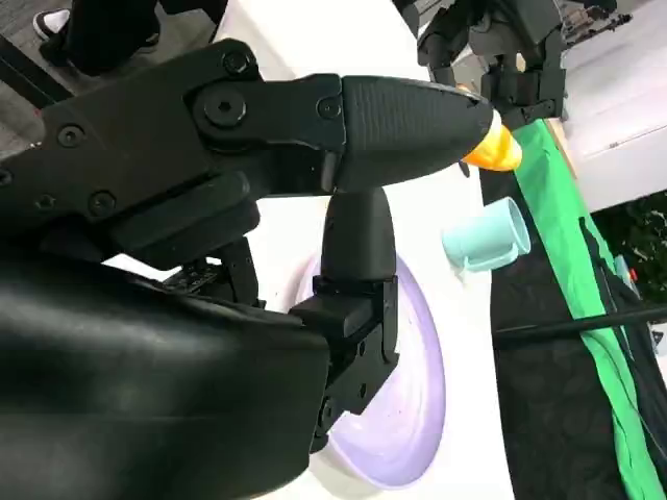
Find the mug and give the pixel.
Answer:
(488, 238)

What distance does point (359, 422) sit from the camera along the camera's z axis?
0.855 feet

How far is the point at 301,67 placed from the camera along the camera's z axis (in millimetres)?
368

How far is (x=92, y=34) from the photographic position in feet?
2.53

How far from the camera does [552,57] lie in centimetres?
25.9

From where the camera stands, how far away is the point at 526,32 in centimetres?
24.8

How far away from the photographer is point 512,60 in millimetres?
275

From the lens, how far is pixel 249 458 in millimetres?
65

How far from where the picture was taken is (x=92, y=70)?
88.3cm

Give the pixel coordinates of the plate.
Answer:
[413, 405]
